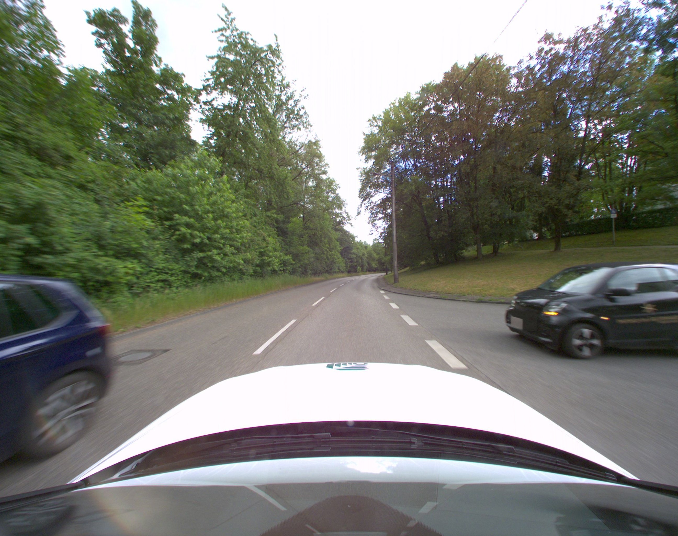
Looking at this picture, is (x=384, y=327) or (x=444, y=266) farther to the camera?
(x=444, y=266)

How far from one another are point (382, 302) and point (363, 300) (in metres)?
1.10

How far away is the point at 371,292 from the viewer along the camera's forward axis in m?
16.2

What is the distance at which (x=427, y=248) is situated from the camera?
2712 cm

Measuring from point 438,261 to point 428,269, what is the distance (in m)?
3.92

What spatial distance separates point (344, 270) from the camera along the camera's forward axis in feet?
189

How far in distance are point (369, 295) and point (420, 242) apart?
15.9 meters

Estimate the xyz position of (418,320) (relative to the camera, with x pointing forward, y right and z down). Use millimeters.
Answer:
(7524, 2226, 1576)

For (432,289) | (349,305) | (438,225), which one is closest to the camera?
(349,305)

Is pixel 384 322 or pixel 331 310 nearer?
pixel 384 322

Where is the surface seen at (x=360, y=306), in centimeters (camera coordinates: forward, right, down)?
(1042, 69, 162)

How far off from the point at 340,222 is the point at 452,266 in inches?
1579

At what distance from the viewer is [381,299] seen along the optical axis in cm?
1263

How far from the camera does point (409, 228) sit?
2650cm

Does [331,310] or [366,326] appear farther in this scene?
[331,310]

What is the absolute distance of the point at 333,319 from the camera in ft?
25.3

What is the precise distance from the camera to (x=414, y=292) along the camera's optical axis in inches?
576

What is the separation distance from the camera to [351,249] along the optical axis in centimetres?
6286

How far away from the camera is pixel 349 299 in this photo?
42.1ft

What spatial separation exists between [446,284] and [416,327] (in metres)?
9.36

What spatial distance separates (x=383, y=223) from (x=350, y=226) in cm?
3734

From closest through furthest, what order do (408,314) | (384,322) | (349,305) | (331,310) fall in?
(384,322), (408,314), (331,310), (349,305)

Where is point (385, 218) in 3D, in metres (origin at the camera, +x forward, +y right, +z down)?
(25.84, 4.21, -4.78)
